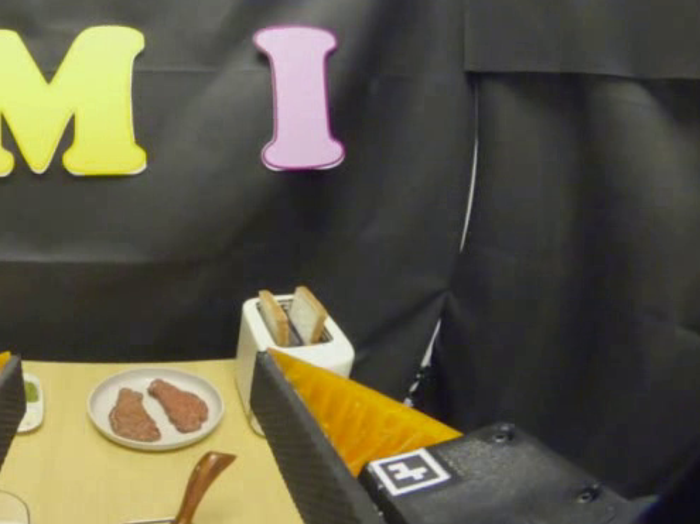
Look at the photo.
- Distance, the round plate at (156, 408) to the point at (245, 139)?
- 55.1 centimetres
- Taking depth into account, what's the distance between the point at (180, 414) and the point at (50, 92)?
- 65.1 centimetres
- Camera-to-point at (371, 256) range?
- 100.4 centimetres
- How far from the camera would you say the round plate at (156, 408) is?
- 61.0 centimetres
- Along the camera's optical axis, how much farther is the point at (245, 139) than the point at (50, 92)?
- 19.4 centimetres
